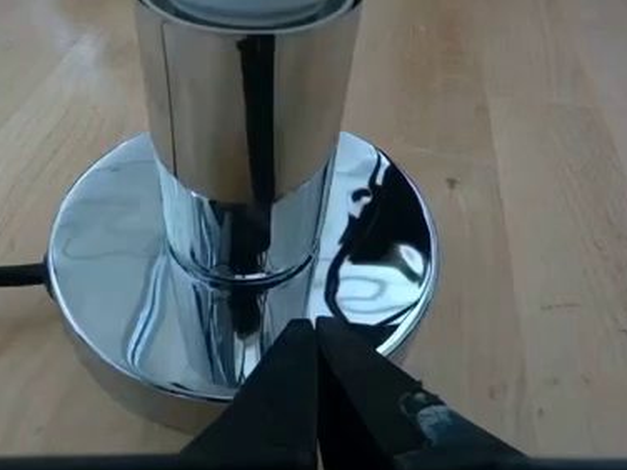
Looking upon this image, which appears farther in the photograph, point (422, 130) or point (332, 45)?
point (422, 130)

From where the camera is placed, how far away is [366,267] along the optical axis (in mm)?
129

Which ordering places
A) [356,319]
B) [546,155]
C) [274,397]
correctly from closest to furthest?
[274,397]
[356,319]
[546,155]

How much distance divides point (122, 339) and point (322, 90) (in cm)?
6.6

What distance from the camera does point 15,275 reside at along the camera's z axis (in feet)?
0.453

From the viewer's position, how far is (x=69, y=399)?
0.397 feet

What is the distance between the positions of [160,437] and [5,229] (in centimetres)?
8.4

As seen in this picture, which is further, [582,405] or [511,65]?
[511,65]

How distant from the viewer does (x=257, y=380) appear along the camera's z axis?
0.249 ft

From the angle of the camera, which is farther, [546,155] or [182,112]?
[546,155]

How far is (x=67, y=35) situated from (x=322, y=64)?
20.3cm

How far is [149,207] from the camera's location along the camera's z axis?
136 mm

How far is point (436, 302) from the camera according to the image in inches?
6.11

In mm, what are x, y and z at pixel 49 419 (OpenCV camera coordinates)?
(-60, 42, 117)

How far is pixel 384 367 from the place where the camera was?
0.274ft

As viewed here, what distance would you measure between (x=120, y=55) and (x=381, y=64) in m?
0.114

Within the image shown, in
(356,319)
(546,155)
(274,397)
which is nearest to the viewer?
(274,397)

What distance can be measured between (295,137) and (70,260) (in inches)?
2.68

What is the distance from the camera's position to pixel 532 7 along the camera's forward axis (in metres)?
0.291

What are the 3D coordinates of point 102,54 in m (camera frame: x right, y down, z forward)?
(-0.092, -0.079, 0.230)

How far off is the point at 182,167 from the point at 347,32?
0.035 meters

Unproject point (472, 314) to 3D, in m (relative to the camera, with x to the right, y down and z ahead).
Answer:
(0.044, 0.022, 0.153)

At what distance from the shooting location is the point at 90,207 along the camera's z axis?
0.445ft
